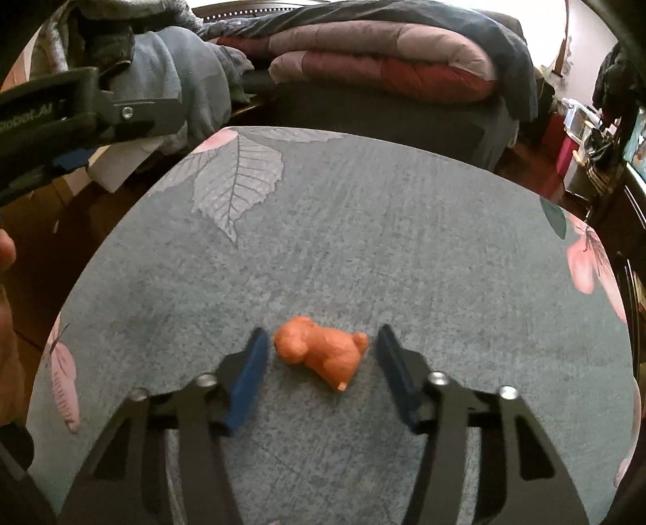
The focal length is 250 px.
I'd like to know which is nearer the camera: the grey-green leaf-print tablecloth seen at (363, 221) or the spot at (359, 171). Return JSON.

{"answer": "grey-green leaf-print tablecloth seen at (363, 221)"}

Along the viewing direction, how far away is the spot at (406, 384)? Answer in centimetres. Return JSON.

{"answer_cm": 7.5}

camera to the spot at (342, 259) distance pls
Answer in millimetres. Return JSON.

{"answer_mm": 157}

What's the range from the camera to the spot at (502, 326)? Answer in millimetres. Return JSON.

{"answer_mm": 125}

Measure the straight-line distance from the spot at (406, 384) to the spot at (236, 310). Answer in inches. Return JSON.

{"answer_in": 4.0}

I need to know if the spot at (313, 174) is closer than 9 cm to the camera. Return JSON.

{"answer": false}

